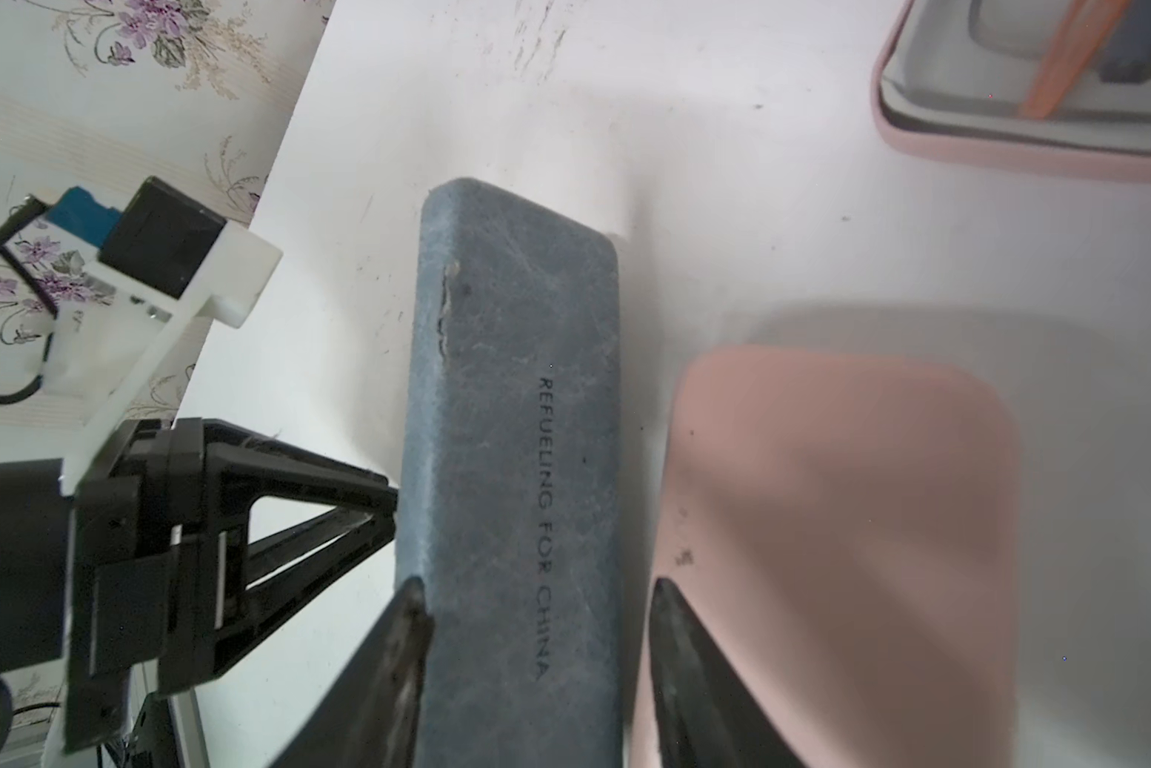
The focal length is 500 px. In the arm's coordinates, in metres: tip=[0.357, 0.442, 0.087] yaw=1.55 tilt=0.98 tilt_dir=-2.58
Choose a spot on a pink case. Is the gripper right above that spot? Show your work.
Pink case: at (835, 525)
Spot straight below the gripper: (681, 565)
Error right in the image ≈ 0.047 m
Error up in the image ≈ 0.013 m
Image right, in the arm's axes = (cos(yaw), sin(yaw)) = (cos(1.55), sin(1.55)) = (0.021, 1.000)
Image up, in the arm's axes = (-sin(yaw), cos(yaw)) = (-1.000, 0.021)
Move = error right × image right + error up × image up = 0.047 × (0.021, 1.000) + 0.013 × (-1.000, 0.021) = (-0.012, 0.047) m
Goal = tip + move = (0.357, 0.442) + (-0.012, 0.047) = (0.345, 0.489) m
Distance to move = √((-0.012)² + 0.047²) = 0.049 m
Lined up (within 0.02 m)? 0.049 ≥ 0.02, so no
